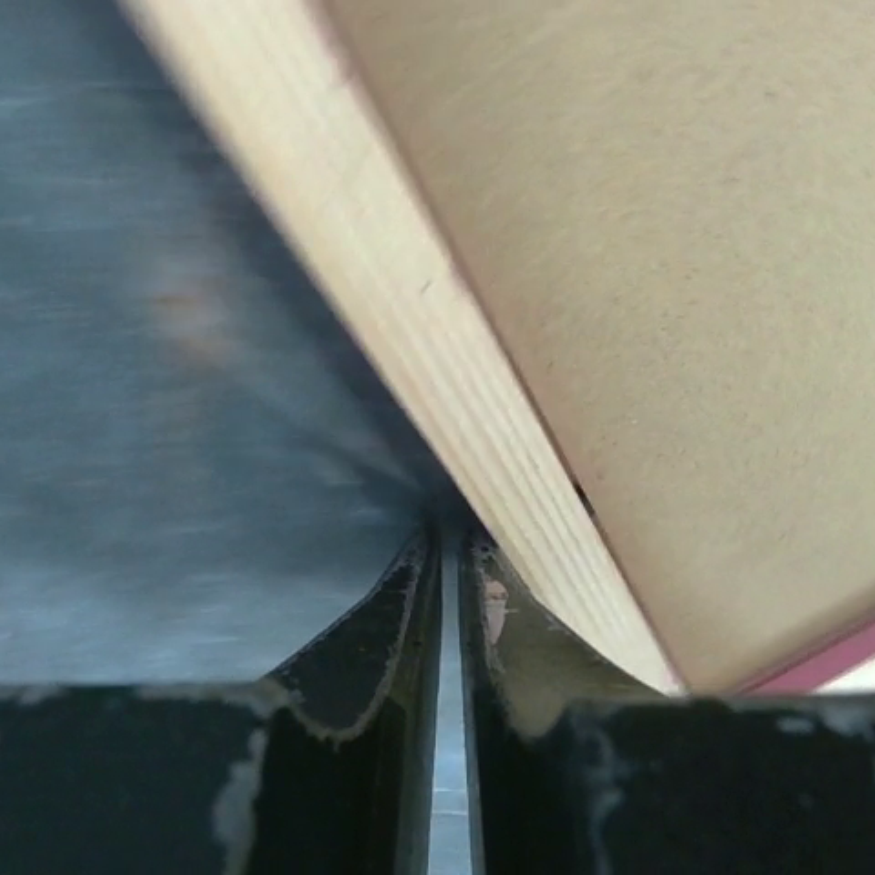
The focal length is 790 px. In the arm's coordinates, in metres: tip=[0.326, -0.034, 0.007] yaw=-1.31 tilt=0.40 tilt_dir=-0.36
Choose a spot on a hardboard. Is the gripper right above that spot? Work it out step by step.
Hardboard: pixel (828, 223)
Spot straight below the gripper: (446, 538)
Gap right in the image ~ 0.064 m
Gap up in the image ~ 0.057 m
Image right, in the arm's axes = (cos(yaw), sin(yaw)) = (cos(-1.31), sin(-1.31)) = (0.258, -0.966)
Image up, in the arm's axes = (-sin(yaw), cos(yaw)) = (0.966, 0.258)
Move = gap right * image right + gap up * image up = 0.064 * (0.258, -0.966) + 0.057 * (0.966, 0.258) = (0.072, -0.047) m
New position = tip + move = (0.326, -0.034) + (0.072, -0.047) = (0.398, -0.081) m
Length of the move = sqrt(0.072**2 + (-0.047)**2) = 0.086 m
Lined up (within 0.02 m)? 0.086 >= 0.02, so no
